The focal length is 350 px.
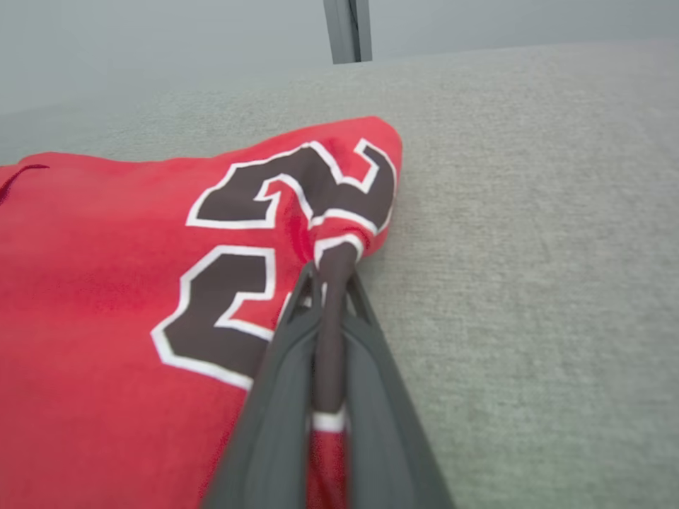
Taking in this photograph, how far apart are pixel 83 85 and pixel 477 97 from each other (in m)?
0.761

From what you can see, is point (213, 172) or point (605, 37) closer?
point (213, 172)

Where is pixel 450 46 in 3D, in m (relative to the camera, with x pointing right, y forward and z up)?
(0.163, 0.498, 0.306)

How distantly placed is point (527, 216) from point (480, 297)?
0.139 ft

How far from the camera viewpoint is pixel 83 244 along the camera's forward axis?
0.119 meters

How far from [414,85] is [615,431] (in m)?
0.203

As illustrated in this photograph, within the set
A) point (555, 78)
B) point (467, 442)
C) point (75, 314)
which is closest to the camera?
point (467, 442)

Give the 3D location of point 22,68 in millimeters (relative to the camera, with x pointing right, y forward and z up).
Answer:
(-617, 621, 364)

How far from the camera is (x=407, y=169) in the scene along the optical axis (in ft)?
0.513

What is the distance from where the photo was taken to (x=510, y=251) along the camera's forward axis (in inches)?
4.75

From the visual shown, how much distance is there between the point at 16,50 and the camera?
593 millimetres

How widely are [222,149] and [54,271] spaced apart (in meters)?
0.105

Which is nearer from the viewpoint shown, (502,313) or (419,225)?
(502,313)

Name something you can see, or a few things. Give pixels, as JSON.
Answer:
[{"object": "printed cloth", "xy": [329, 255]}]

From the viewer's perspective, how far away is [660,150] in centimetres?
14.6

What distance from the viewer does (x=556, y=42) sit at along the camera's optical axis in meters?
0.474

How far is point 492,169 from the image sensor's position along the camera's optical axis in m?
0.149

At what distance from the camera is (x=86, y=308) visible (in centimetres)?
10.8
